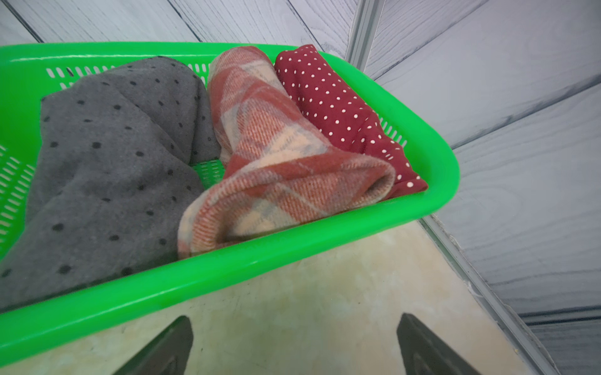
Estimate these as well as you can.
How far back from the point at (222,201) is the point at (497,12) along the optical axis in centimetres?
Answer: 12.6 cm
If you measured straight from the point at (456,23) to the point at (243,338) with a ruler, what would you get in centimetres?
Answer: 39.3 cm
How far is the point at (48,246) from where the picture was taken in centimetres?
Answer: 9.3 cm
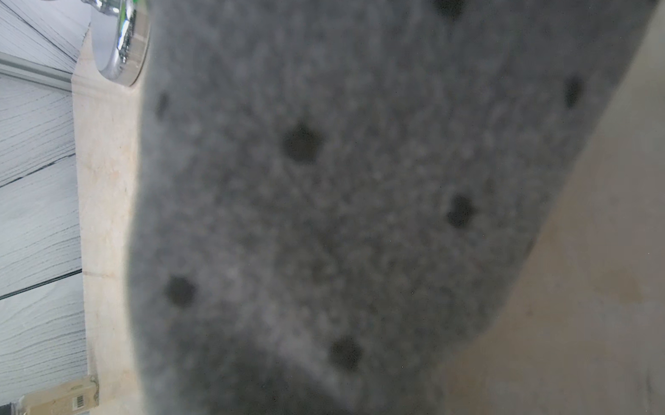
How far back from the point at (104,32) is the point at (50,406) along the optical axis in centimetres?
Answer: 11.2 cm
If you measured straight from the point at (89,399) to the point at (50,406) with a ruler, what would you get in centimetres?
Answer: 4.4 cm
How far is the point at (626,120) from where the picture was taken in centimetres?
Answer: 6.8 cm
